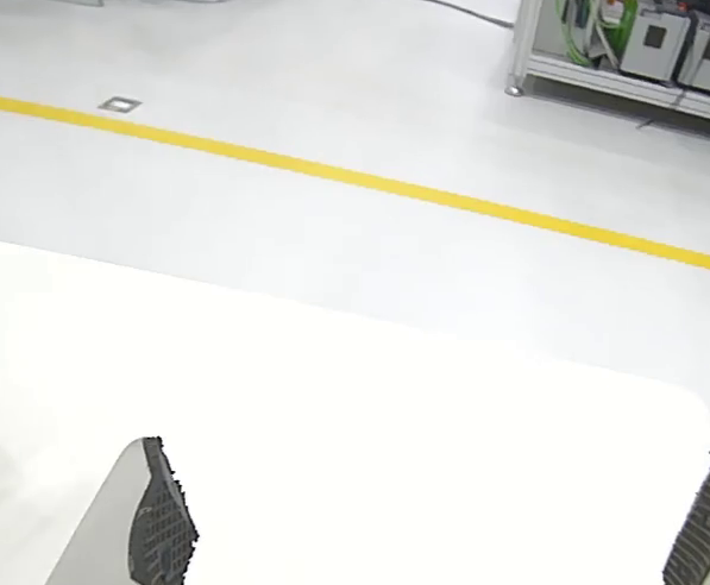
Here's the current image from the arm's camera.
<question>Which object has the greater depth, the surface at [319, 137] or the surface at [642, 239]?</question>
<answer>The surface at [319, 137]</answer>
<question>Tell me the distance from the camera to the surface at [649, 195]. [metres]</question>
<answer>2.06 m</answer>
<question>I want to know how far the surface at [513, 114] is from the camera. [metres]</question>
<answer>2.53 m</answer>
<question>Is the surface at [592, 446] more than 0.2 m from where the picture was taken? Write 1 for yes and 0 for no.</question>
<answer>1</answer>
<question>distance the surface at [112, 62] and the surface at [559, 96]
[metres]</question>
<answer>1.91 m</answer>
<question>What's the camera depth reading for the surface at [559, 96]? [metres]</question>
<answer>2.73 m</answer>
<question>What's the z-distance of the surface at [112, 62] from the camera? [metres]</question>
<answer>2.75 m</answer>
